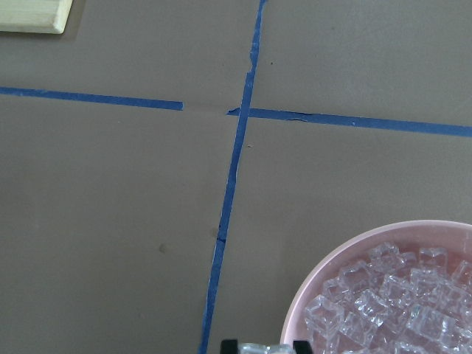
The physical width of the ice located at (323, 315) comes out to 1.2 in.
